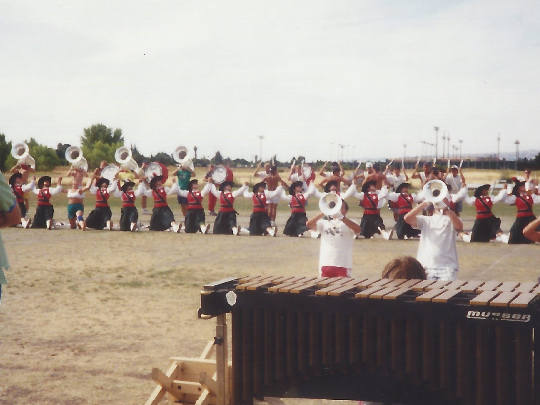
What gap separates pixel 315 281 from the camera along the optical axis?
4.11 meters

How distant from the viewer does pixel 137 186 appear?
813 inches

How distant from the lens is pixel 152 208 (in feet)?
89.9

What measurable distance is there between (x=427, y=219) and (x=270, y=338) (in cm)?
361

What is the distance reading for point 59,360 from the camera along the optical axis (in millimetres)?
6413

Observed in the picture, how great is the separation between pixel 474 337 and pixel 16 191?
707 inches

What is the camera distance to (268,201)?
19.4m

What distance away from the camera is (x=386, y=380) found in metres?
3.82

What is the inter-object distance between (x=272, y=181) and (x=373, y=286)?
16268mm

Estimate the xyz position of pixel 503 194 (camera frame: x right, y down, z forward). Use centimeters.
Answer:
(526, -19, 1630)

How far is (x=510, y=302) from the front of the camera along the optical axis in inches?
135

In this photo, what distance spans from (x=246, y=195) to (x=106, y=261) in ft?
24.8

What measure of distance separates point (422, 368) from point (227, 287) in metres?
1.16

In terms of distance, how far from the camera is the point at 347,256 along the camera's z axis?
6.84 m

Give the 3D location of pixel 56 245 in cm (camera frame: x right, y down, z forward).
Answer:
(-450, 92, 1557)

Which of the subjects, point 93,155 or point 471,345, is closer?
point 471,345

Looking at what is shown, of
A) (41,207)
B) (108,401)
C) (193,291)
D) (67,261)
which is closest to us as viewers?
(108,401)

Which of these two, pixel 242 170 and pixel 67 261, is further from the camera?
pixel 242 170

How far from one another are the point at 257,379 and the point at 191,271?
7843 mm

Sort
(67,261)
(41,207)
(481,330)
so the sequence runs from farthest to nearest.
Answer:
(41,207), (67,261), (481,330)

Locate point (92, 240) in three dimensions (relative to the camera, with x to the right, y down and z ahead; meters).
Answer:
(-4.01, 0.87, 16.66)

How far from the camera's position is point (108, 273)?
11685mm

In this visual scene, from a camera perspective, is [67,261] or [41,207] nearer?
[67,261]
